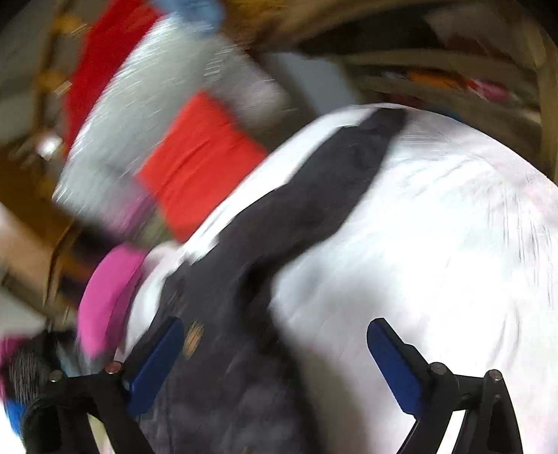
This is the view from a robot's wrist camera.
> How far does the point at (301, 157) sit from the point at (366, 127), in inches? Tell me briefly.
The point at (301, 157) lies at a distance from the point at (366, 127) of about 6.8 inches.
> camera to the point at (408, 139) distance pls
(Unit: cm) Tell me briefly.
The point at (408, 139) has a depth from the camera of 28.3 centimetres.
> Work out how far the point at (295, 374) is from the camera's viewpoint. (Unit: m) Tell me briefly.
The estimated depth of the point at (295, 374) from the camera is 0.191 metres.
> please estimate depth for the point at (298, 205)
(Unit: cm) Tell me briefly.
The point at (298, 205) lies at roughly 27.8 centimetres from the camera.
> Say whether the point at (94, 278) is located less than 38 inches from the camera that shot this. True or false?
true
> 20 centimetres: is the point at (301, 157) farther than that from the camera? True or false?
true
